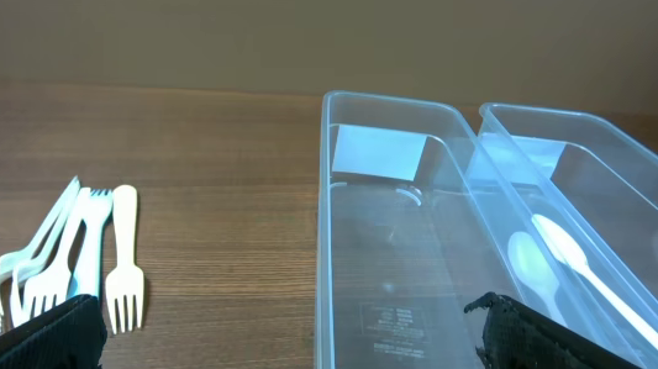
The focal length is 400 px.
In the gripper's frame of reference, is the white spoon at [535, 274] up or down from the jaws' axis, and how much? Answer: Down: 12.2 cm
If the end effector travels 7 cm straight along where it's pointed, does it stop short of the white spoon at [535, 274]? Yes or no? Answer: Yes
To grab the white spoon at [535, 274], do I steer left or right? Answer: Right
